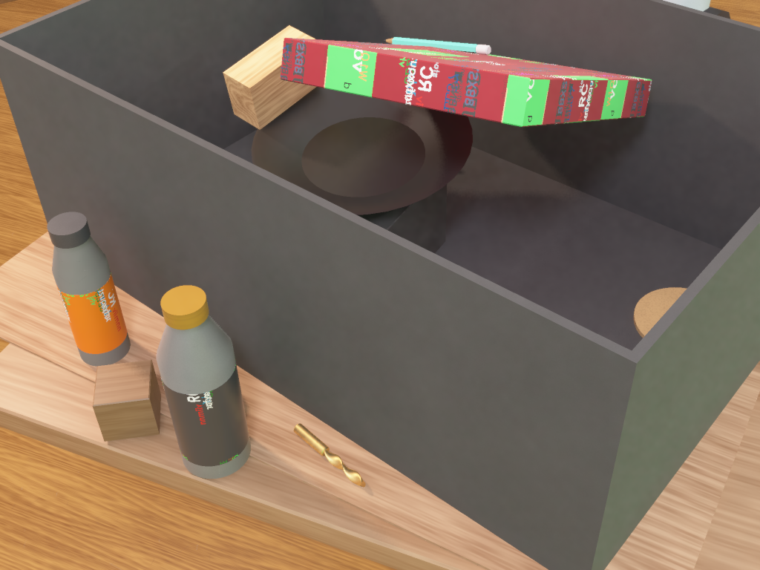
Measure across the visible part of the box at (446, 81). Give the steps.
Physical size ≈ 31.9 cm
Endpoints: (282, 56), (645, 112)
Size in pixels = sqrt((645 - 282)^2 + (112 - 56)^2) = 367 px
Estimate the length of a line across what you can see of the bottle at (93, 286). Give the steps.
Physical size ≈ 4.3 cm
Endpoints: (60, 297), (112, 280)
Size in pixels = sqrt((112 - 60)^2 + (297 - 280)^2) = 55 px
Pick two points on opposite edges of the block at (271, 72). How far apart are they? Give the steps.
Physical size ≈ 5.9 cm
Endpoints: (255, 49), (293, 103)
Size in pixels = sqrt((293 - 255)^2 + (103 - 49)^2) = 66 px
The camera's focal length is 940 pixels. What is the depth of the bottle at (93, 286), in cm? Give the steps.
Depth = focal length * physical size / size in pixels = 940 * 4.3 / 55 = 73.5 cm
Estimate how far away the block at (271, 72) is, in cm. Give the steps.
Depth = focal length * physical size / size in pixels = 940 * 5.9 / 66 = 84.0 cm
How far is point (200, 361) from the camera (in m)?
0.63
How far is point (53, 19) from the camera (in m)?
0.81
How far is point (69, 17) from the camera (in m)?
0.82
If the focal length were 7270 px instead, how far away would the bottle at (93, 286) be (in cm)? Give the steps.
Depth = focal length * physical size / size in pixels = 7270 * 4.3 / 55 = 568.4 cm
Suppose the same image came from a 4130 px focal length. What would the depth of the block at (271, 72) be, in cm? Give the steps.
Depth = focal length * physical size / size in pixels = 4130 * 5.9 / 66 = 369.2 cm
